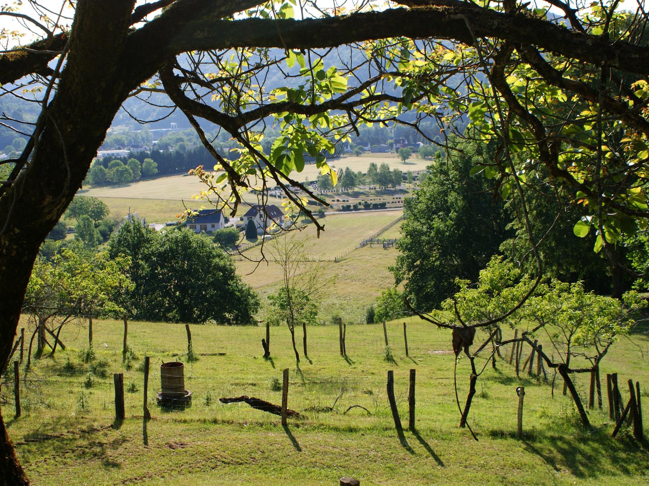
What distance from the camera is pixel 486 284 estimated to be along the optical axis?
47.4 ft

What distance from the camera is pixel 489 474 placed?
8775 mm

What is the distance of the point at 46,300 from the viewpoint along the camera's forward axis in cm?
1756

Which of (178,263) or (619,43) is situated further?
(178,263)

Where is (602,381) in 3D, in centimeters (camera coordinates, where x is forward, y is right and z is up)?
(1664, 903, -451)

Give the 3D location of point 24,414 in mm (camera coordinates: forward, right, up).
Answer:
(10483, -6218, -3564)

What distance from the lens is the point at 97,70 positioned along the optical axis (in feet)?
7.00

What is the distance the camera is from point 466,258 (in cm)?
3091

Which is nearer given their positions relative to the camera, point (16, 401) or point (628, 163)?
point (628, 163)

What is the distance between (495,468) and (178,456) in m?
5.57

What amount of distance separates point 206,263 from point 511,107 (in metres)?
34.7

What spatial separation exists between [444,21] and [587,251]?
25.4 m

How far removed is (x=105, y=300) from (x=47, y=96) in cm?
1851

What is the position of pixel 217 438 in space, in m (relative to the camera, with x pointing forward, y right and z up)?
(9.65, -2.03, -3.73)

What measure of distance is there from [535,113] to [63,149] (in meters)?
2.56

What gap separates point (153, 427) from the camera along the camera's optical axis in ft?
32.8

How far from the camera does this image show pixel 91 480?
7.61m

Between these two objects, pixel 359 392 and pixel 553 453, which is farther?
pixel 359 392

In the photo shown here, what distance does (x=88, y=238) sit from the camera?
73482 mm

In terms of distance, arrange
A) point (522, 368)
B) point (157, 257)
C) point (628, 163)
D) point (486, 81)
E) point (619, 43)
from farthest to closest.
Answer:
point (157, 257) → point (522, 368) → point (486, 81) → point (628, 163) → point (619, 43)

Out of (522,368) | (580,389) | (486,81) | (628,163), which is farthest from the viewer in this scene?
(522,368)

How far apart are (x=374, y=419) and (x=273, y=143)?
9.77 meters

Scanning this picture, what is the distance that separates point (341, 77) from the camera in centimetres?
296
